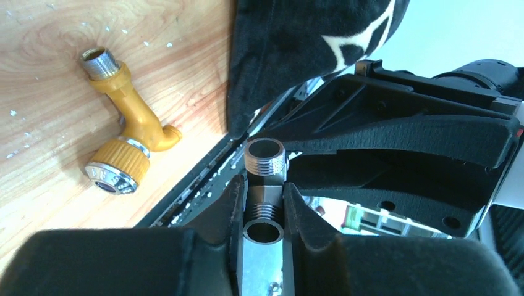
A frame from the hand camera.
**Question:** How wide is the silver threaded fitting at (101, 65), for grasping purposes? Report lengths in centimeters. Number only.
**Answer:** 2.0

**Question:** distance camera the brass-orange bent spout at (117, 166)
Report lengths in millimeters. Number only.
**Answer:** 188

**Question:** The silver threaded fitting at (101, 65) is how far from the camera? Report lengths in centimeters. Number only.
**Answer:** 17.5

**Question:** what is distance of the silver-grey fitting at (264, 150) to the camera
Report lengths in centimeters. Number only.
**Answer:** 13.2

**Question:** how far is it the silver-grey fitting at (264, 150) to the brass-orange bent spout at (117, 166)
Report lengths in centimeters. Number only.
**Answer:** 12.0

